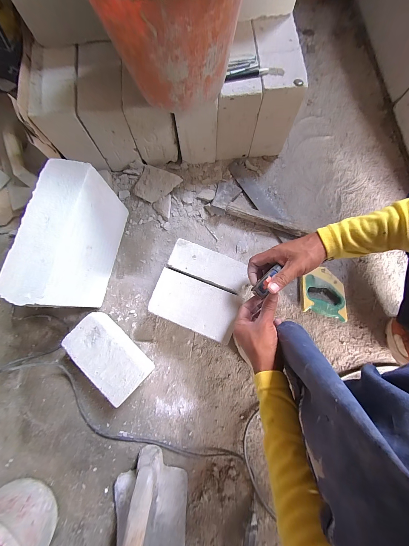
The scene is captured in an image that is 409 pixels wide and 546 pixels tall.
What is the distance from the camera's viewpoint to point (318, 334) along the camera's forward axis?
0.555m

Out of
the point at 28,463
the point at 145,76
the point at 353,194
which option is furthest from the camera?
the point at 353,194

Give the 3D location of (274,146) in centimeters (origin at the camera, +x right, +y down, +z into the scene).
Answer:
(20.2, -36.4, 60.2)

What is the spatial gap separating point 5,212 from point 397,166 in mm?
1174

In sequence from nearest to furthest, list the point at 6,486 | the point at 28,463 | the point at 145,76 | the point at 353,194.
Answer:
1. the point at 145,76
2. the point at 6,486
3. the point at 28,463
4. the point at 353,194

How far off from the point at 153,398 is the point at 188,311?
0.252m

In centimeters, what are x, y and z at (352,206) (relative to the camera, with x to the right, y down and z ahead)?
(43.8, -19.7, 62.0)

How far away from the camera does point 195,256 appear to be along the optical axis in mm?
484

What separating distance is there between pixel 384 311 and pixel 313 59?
0.865 m

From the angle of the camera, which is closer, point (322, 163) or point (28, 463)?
point (28, 463)

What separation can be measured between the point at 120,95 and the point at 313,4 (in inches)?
33.72

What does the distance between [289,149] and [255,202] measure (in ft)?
0.709

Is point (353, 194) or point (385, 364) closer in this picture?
point (385, 364)

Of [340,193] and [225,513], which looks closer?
[225,513]

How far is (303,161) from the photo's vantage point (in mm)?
646

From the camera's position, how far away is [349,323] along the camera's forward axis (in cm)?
56.2

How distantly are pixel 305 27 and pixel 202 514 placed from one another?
1.518 m

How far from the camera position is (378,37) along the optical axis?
71.6cm

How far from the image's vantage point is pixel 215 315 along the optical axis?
466mm

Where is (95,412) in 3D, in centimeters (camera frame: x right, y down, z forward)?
(-26.6, 34.1, 51.5)

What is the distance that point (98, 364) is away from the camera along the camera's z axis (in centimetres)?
47.0

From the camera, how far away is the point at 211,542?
0.470 meters

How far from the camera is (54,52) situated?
1.616 ft
